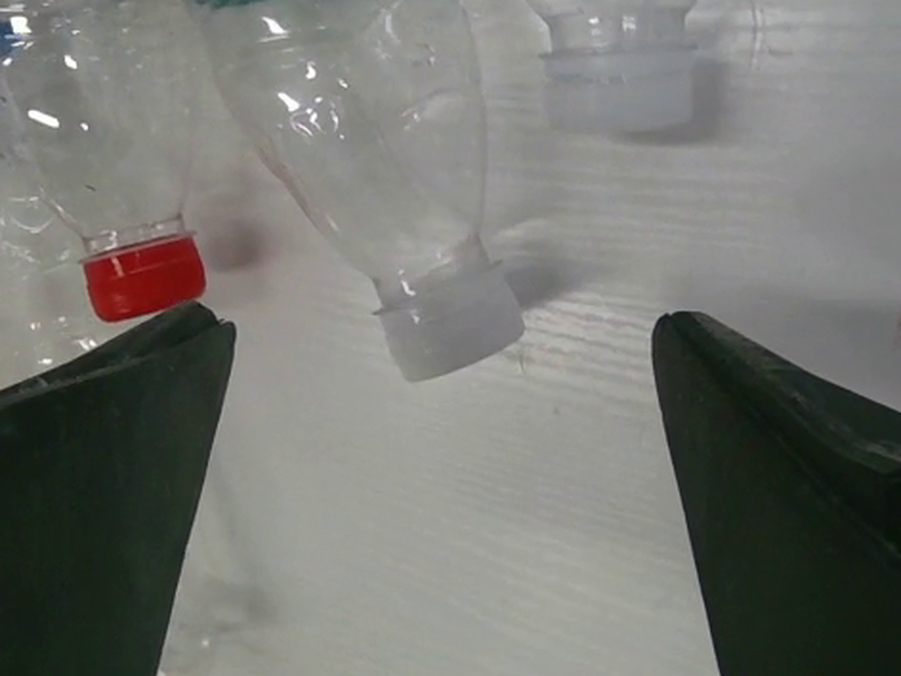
range to the red cap at (146, 279) ... 22.8 cm
the white cap at (449, 327) camera distance ... 18.8 cm
length estimate for the white cap at (449, 327) ... 3.1 cm
the white cap at (449, 327) width across ... 2.0 cm
